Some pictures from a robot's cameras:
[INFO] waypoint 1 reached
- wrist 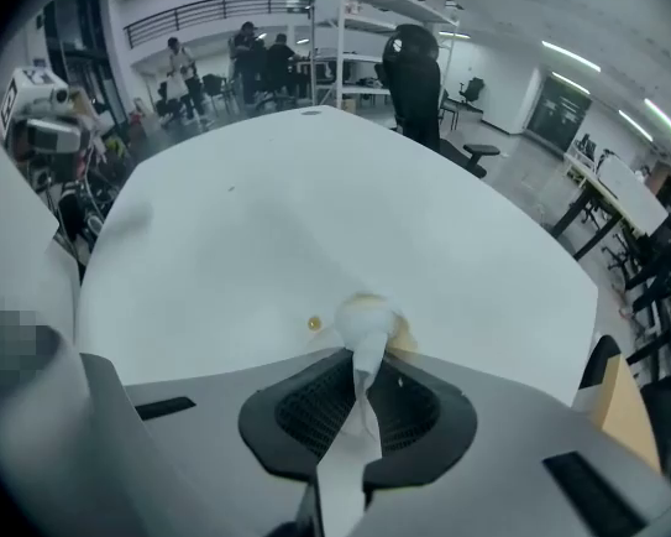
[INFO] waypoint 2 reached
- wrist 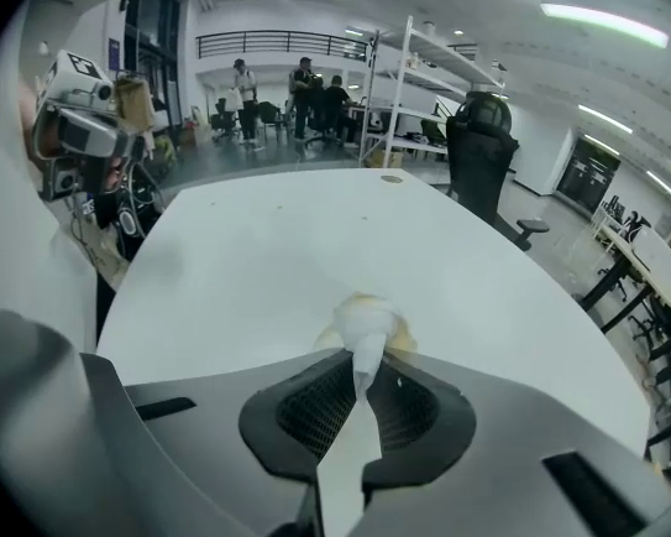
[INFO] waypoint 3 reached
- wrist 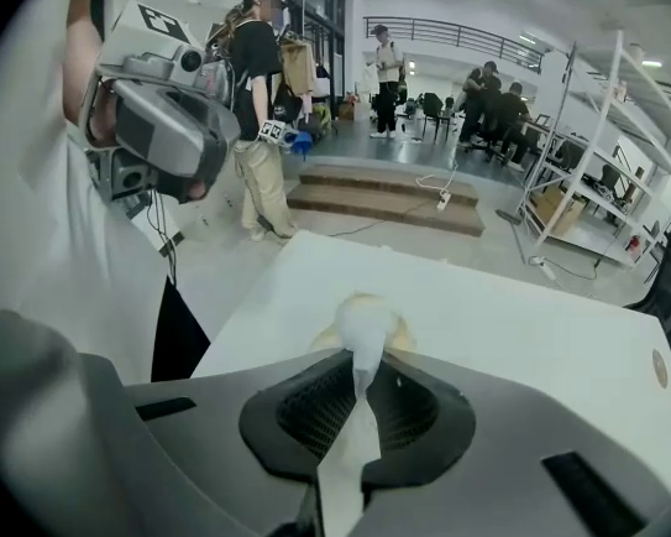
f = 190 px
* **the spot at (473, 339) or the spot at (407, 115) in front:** the spot at (473, 339)
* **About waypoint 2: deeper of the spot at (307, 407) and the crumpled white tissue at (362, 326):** the crumpled white tissue at (362, 326)
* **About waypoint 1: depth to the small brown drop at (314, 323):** 126 mm
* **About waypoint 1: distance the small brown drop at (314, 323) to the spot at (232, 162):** 294 mm
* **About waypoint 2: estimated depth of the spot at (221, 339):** 145 mm
